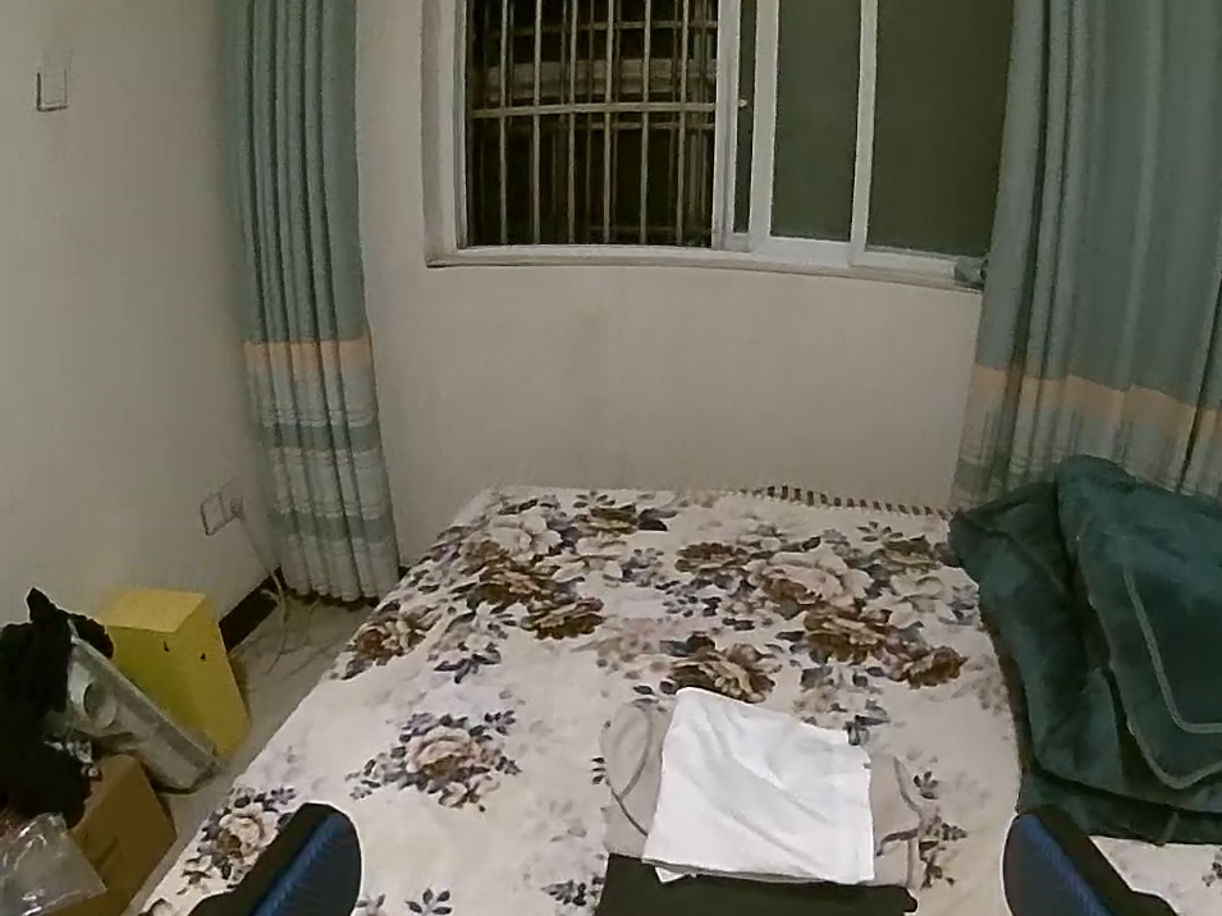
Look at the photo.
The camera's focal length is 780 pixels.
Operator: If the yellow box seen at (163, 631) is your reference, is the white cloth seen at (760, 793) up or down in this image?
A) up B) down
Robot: B
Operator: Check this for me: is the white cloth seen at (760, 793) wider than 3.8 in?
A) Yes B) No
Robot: A
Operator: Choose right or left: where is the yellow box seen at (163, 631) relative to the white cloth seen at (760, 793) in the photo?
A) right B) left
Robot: B
